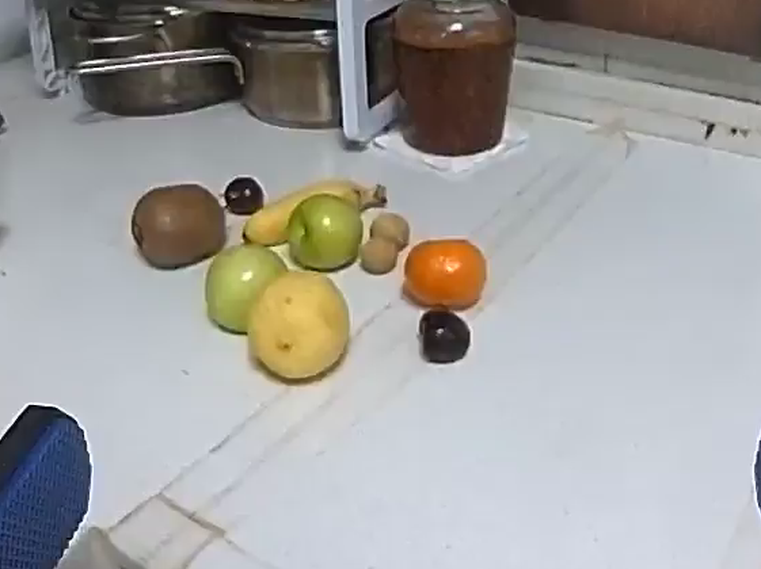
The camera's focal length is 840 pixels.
Q: Real-world size check: the jar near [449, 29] or the yellow round fruit near [299, 316], which is smaller?
A: yellow round fruit
Q: The yellow round fruit near [299, 316] stays where it is. Does the jar need to be moved left or right to reach it?
A: left
Q: Seen from the camera, does the yellow round fruit near [299, 316] appear closer or farther than the jar?
A: closer
